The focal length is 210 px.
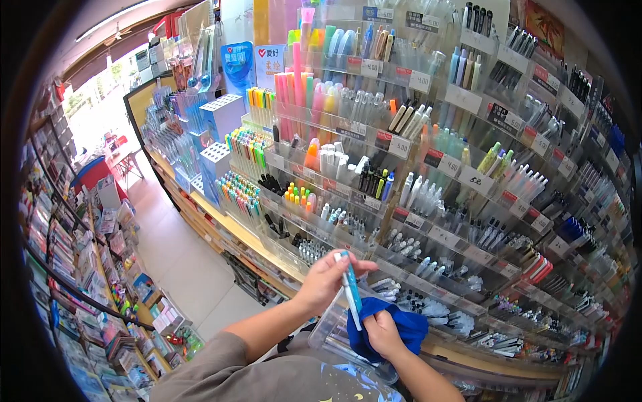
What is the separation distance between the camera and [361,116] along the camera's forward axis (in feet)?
0.98

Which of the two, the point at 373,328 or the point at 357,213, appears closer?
the point at 373,328

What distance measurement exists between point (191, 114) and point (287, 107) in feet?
1.87

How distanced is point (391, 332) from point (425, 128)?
31.7cm

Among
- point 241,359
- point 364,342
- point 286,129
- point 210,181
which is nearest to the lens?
point 241,359

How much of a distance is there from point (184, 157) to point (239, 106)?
0.34 m

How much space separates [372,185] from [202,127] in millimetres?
723

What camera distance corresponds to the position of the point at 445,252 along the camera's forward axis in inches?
13.70

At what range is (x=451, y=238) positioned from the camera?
30.1 centimetres

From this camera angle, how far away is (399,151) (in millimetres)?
298

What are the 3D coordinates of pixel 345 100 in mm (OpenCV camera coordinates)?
(20, -162, 303)

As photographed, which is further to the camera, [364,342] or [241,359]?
[364,342]

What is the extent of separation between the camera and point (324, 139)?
0.38 metres

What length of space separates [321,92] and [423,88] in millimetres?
167

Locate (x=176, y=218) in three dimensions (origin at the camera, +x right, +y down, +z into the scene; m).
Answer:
(-1.808, 0.194, 1.869)

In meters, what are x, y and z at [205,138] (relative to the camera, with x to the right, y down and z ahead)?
(-0.497, -0.245, 0.664)

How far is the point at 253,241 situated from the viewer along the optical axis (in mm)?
617

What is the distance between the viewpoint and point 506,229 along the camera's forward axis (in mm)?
266

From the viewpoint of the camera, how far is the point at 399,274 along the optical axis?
361mm

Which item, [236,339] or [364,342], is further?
[364,342]

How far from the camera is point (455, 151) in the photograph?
263 mm

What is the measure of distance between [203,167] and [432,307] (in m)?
0.77

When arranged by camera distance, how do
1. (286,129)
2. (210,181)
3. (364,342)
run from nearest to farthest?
(364,342) < (286,129) < (210,181)
